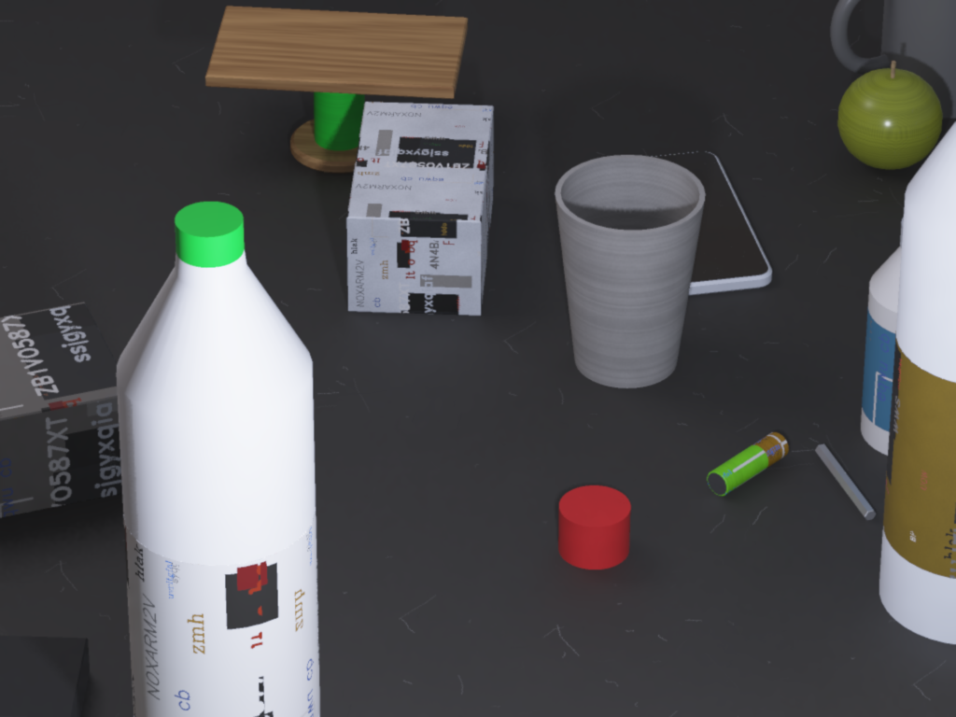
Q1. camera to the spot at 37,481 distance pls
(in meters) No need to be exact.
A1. 2.3 metres

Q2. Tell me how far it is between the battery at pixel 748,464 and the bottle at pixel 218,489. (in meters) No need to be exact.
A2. 0.4 metres

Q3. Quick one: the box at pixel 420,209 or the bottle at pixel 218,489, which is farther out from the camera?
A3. The box

